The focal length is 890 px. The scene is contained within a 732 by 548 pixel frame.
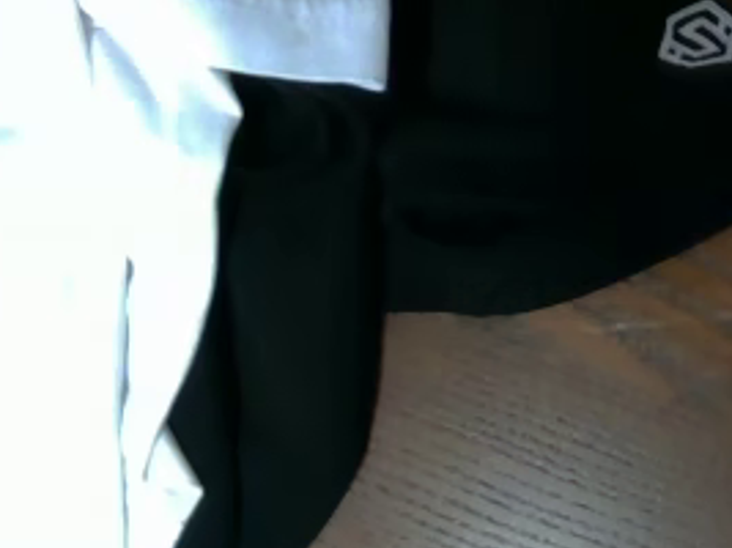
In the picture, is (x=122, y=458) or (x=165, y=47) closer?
(x=165, y=47)

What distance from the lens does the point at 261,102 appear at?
0.22 metres

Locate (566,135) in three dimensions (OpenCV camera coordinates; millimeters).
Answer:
(47, -32, 206)

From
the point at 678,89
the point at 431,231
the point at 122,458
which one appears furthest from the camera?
the point at 122,458

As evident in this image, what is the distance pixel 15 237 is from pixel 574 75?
14.6 cm

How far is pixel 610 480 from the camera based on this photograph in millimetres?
217

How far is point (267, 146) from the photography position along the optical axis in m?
0.22

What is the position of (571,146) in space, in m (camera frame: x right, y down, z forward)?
(0.048, -0.030, 0.206)

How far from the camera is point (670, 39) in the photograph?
0.654 ft

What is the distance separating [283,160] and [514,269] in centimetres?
6.1

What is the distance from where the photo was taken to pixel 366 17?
20.5 cm

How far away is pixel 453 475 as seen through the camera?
23.3 centimetres

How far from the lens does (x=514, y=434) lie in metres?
0.23

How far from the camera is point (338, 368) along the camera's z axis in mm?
232

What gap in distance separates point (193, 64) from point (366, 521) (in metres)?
0.12

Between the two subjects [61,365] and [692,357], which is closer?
[692,357]

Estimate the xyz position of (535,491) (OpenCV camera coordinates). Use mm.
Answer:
(44, 56, 225)

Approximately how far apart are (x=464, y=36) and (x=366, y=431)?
10.4 cm

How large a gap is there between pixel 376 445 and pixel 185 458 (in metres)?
0.05

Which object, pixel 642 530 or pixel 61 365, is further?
pixel 61 365

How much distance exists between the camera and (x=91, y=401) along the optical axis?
24.8 cm

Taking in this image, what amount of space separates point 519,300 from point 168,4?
0.332 feet

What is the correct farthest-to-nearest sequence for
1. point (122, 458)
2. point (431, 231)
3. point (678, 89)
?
point (122, 458)
point (431, 231)
point (678, 89)
